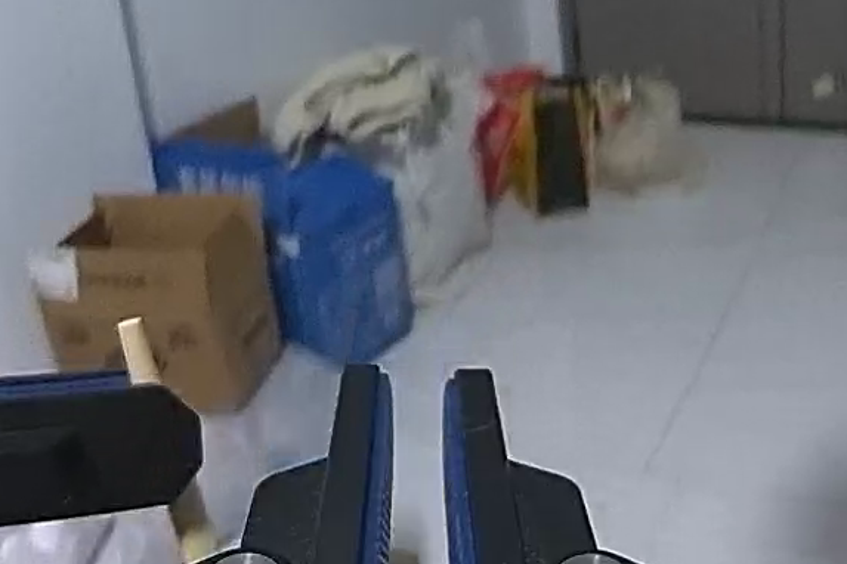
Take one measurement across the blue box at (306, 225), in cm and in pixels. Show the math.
Physical span ≈ 46.1 cm
Edge pixels: (212, 115), (403, 337)
Apparent span = √((403 - 212)² + (337 - 115)²) = 293 px
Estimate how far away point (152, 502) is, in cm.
12.4
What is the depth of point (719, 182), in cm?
192.3
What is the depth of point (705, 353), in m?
1.30
